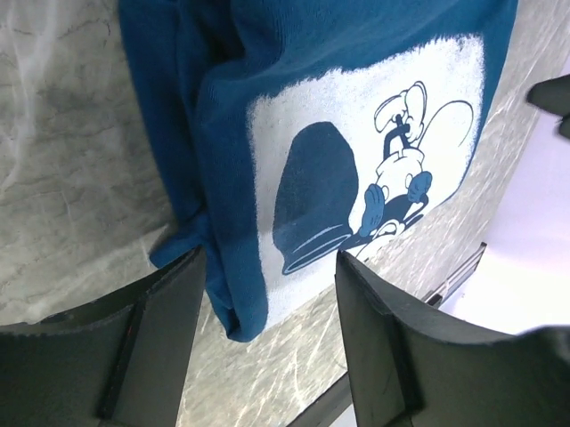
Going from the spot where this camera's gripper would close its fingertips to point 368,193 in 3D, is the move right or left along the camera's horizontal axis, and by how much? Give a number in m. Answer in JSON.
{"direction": "right", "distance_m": 0.053}

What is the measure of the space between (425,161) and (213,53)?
15.6 centimetres

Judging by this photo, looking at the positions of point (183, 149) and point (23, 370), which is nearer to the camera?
point (23, 370)

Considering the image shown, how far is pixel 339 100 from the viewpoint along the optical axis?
0.157 m

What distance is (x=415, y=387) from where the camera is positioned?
6.0 cm

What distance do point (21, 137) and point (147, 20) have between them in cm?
5.5

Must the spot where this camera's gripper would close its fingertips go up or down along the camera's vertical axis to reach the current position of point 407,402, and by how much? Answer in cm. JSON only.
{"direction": "down", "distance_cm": 1.8}

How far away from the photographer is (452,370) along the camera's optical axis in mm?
49

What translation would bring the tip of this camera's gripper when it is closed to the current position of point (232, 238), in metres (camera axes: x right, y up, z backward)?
(-0.016, 0.008, -0.001)

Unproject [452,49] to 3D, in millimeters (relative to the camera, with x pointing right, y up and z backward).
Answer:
(97, 95, -197)

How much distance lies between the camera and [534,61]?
40.9 centimetres

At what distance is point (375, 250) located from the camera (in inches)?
8.98

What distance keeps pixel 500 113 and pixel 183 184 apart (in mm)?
409

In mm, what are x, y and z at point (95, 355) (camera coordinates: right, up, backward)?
(-35, -26, -65)

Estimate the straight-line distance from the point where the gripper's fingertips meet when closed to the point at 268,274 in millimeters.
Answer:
28

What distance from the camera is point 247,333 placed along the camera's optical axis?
19.5 cm

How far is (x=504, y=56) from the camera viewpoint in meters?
0.224

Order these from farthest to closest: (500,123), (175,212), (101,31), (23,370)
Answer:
1. (500,123)
2. (175,212)
3. (101,31)
4. (23,370)

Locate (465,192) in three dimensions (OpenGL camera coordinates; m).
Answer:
(0.240, 0.031, -0.459)

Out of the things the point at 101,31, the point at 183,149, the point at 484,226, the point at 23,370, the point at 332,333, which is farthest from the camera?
the point at 484,226

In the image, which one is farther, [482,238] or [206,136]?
[482,238]

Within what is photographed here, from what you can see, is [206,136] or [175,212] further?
[175,212]

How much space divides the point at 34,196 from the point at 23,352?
9.2 cm

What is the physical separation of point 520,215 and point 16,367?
77.4 cm

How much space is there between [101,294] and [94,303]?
0.080 meters

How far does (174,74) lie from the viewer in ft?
0.393

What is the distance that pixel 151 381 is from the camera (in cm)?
9.2
